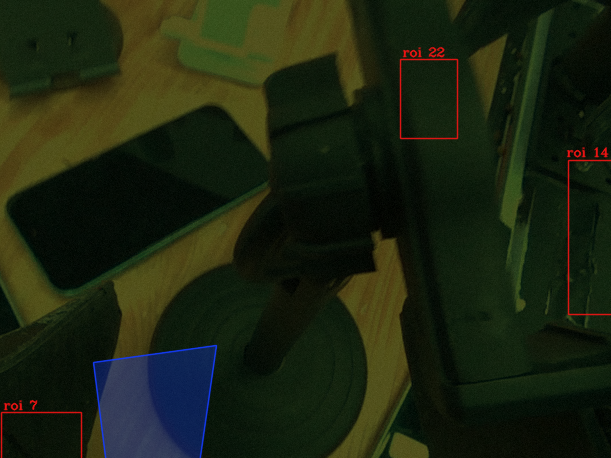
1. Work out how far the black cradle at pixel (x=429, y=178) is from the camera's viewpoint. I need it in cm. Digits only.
6.2
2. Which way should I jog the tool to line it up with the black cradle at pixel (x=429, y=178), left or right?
right
